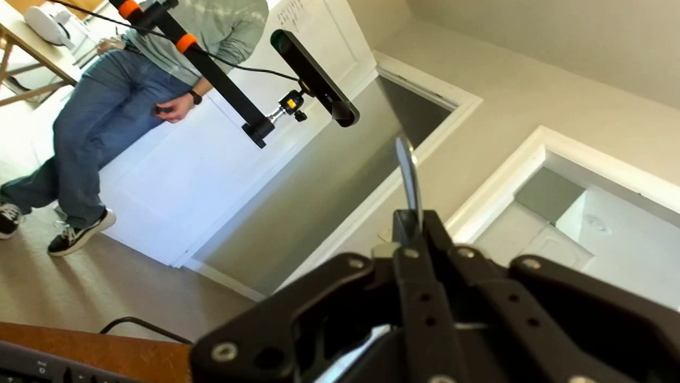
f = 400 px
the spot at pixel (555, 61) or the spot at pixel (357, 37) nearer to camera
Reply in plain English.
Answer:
The spot at pixel (555, 61), by the look of it.
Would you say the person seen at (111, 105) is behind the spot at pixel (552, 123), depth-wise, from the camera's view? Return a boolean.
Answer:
False
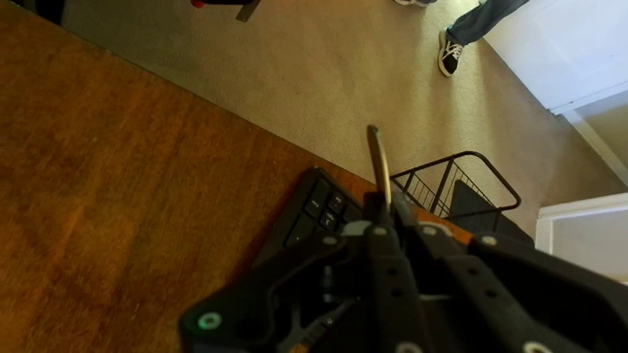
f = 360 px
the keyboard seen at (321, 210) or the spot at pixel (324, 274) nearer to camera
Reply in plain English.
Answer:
The spot at pixel (324, 274), by the look of it.
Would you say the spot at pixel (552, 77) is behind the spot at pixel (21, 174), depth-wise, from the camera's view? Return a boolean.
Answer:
True
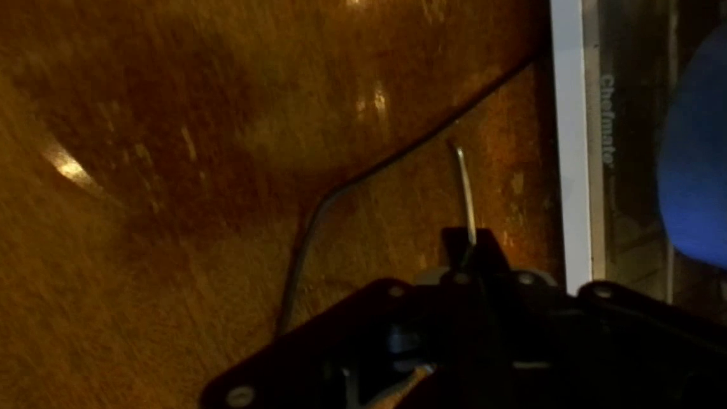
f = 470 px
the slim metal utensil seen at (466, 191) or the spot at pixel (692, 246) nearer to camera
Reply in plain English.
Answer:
The spot at pixel (692, 246), by the look of it.
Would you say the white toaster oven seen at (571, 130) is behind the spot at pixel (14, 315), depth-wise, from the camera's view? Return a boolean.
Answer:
True
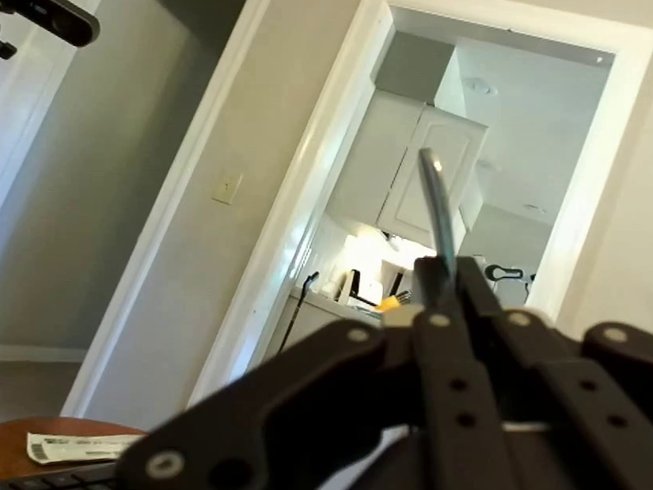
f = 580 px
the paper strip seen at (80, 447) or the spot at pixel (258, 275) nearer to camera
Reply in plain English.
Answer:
The paper strip seen at (80, 447), by the look of it.
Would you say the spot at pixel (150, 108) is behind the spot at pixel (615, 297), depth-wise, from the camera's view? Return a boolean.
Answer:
True
